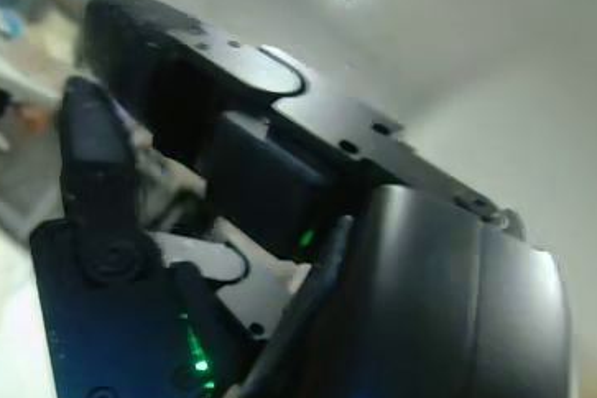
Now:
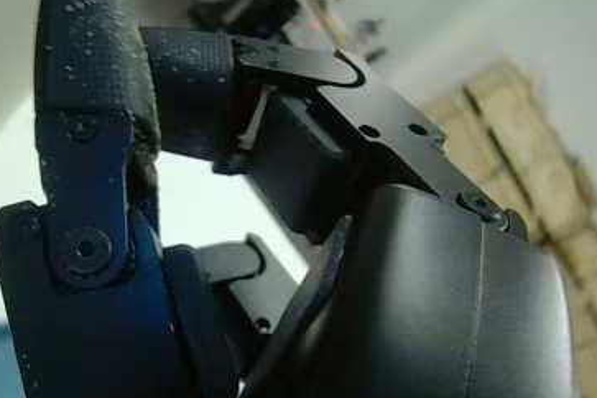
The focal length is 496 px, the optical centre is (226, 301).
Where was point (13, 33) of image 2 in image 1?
out of view
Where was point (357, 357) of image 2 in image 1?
on the gripper
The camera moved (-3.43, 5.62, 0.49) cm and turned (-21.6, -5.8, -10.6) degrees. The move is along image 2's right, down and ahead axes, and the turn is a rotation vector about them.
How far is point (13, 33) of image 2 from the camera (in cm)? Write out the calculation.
Same point in image 1: out of view, so can't triangulate
Depth by eye ≈ 16.9 cm
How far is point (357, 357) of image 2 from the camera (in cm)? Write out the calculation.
Same point in image 1: it moves with the camera, so can't triangulate
Depth by eye ≈ 6.2 cm
